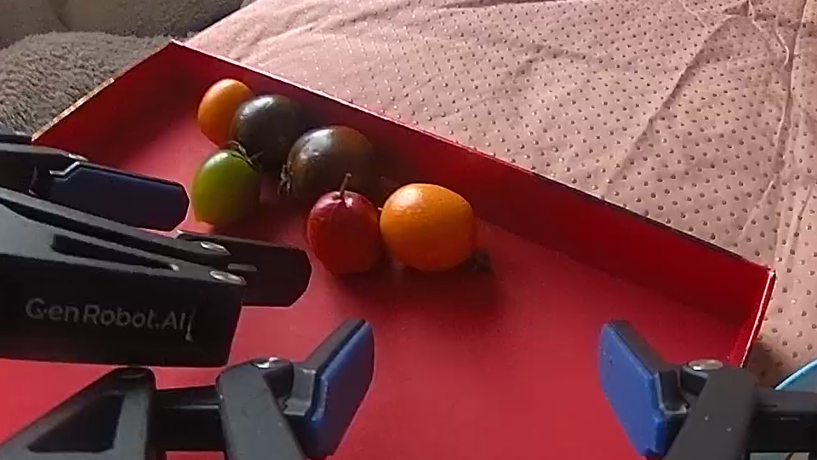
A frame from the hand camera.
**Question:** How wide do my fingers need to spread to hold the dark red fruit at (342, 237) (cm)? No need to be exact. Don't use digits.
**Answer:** three centimetres

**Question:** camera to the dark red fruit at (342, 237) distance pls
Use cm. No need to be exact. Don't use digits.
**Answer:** twenty-three centimetres

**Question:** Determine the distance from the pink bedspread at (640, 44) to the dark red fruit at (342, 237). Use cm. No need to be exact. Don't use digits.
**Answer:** twenty centimetres

